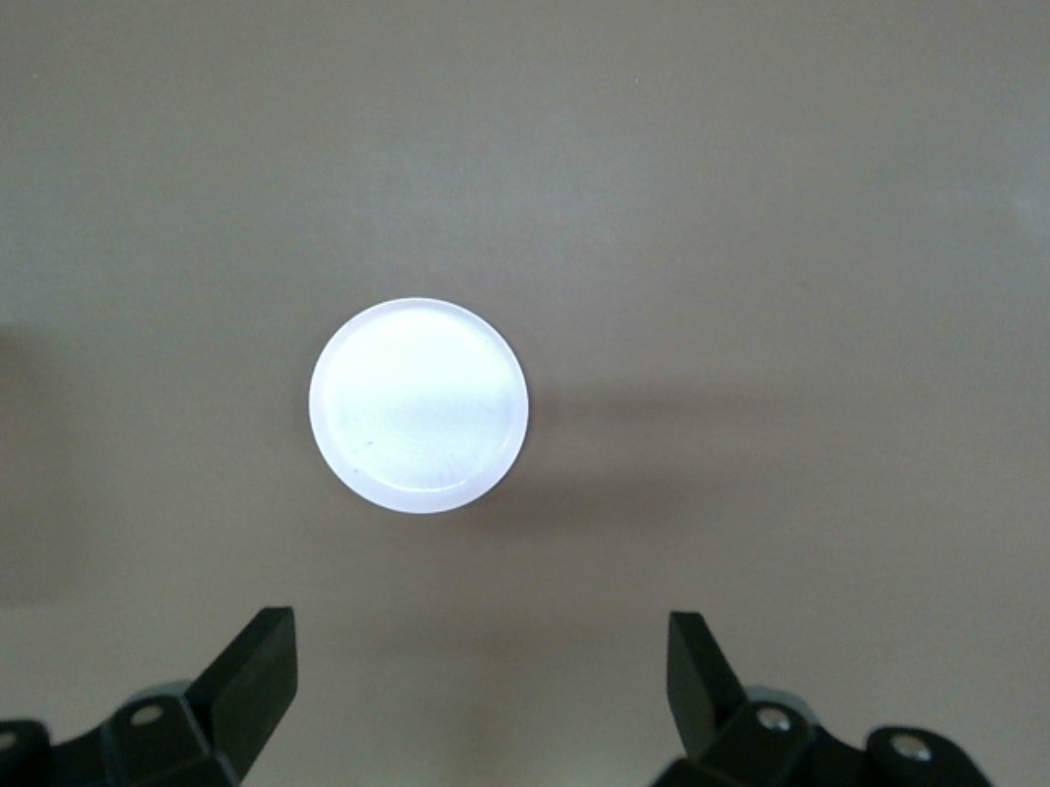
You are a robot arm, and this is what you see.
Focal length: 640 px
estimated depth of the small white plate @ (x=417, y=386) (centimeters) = 55
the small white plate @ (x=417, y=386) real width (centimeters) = 18
